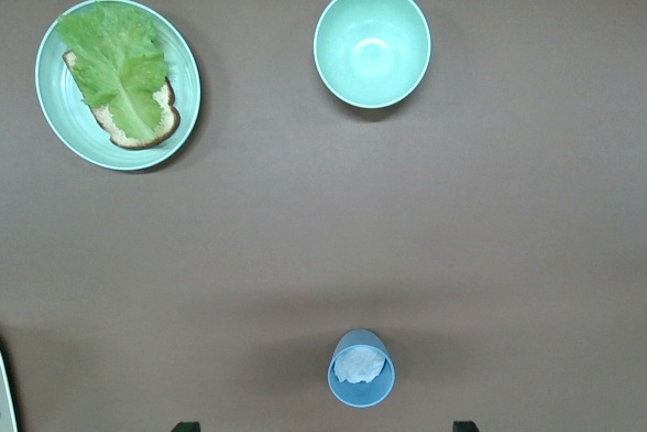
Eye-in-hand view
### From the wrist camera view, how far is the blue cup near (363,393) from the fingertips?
384 millimeters

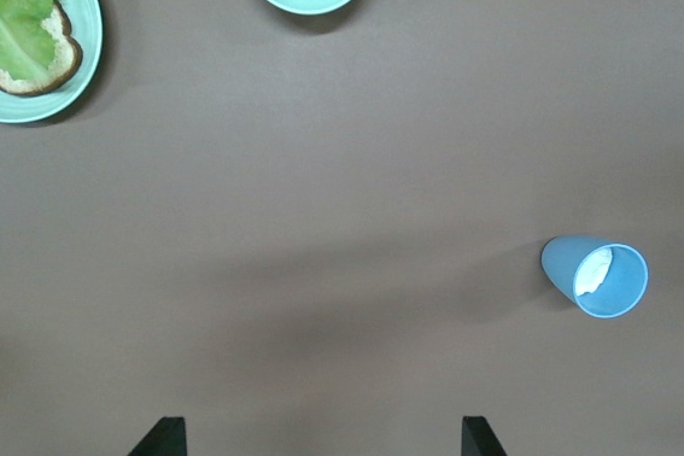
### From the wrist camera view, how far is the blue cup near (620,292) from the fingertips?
448 millimeters

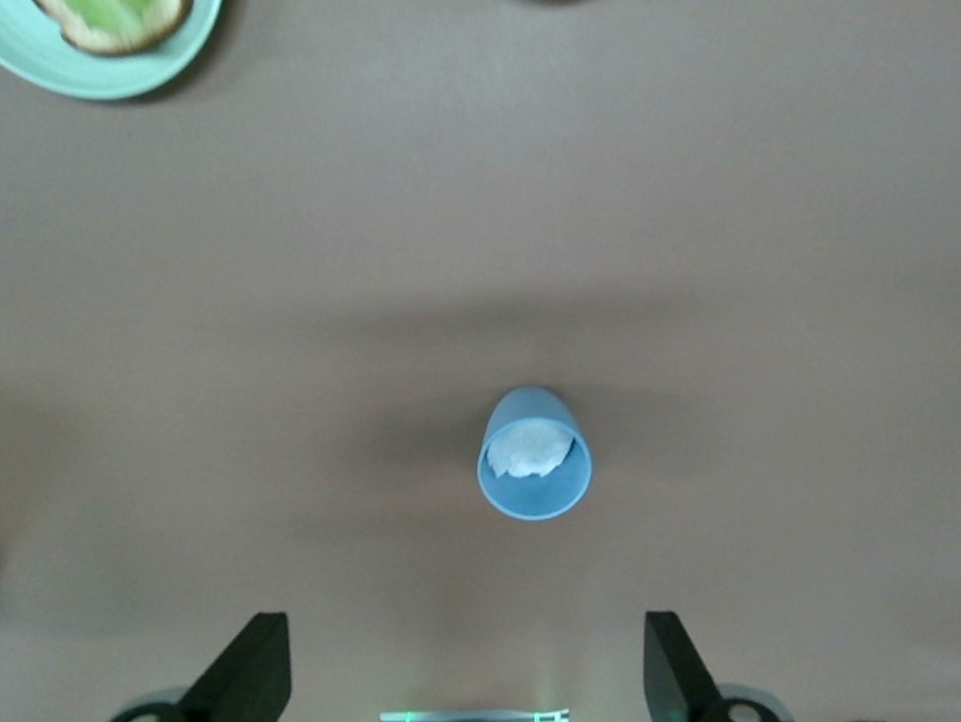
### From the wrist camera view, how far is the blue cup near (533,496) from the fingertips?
317 millimeters

